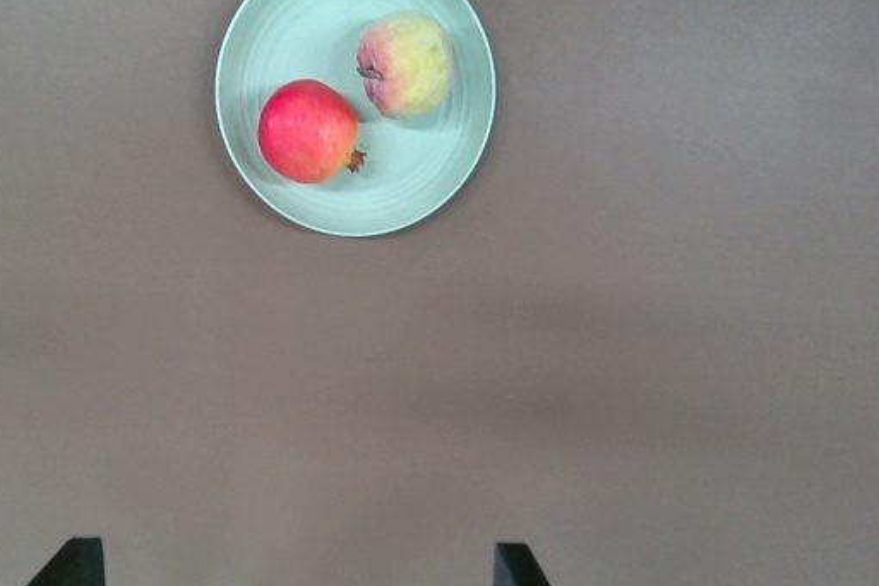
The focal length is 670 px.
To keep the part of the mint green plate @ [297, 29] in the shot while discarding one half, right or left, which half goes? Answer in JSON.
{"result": "right"}
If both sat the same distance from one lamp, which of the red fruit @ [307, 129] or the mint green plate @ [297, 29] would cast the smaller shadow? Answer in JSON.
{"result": "the red fruit"}
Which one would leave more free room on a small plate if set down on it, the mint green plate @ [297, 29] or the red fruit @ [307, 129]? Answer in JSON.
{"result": "the red fruit"}
